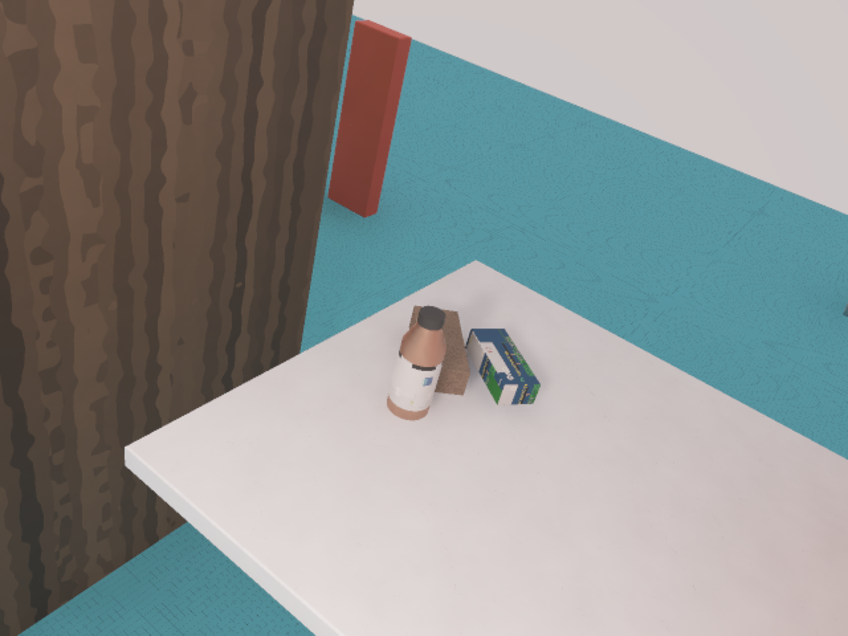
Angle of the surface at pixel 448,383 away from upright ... 0 deg
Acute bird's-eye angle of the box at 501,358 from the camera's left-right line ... 72 deg
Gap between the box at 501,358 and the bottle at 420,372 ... 4 inches
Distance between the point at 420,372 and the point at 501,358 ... 7 inches
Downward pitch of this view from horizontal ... 33 deg
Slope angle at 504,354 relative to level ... 0 deg
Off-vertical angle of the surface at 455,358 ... 90 deg
